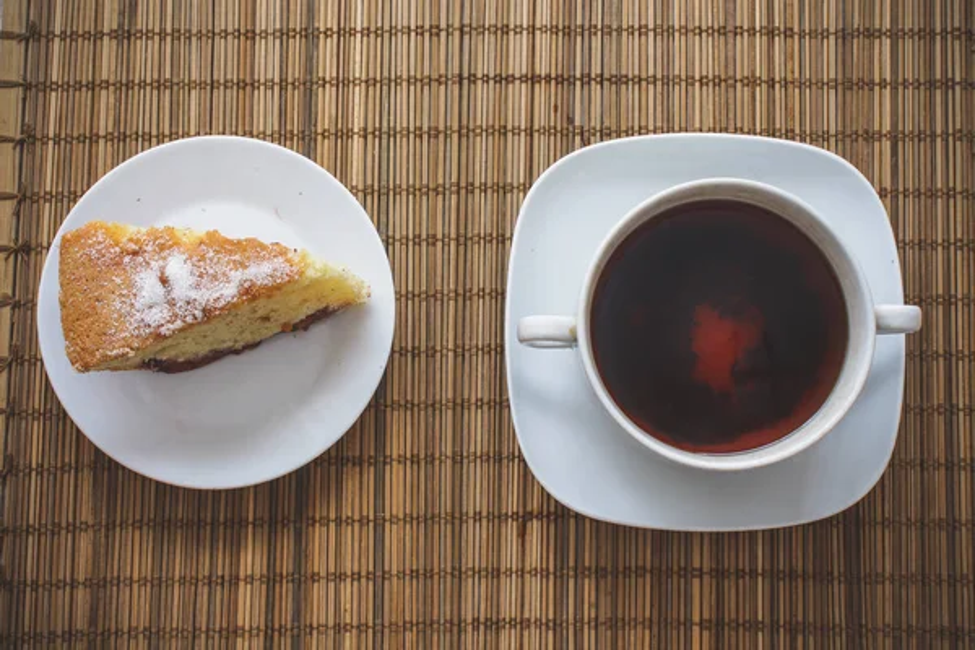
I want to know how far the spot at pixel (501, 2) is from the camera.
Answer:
approximately 0.602m
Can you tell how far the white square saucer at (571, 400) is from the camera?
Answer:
approximately 0.527m
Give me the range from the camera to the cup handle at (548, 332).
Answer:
approximately 0.493m
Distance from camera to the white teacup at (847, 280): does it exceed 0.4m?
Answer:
yes
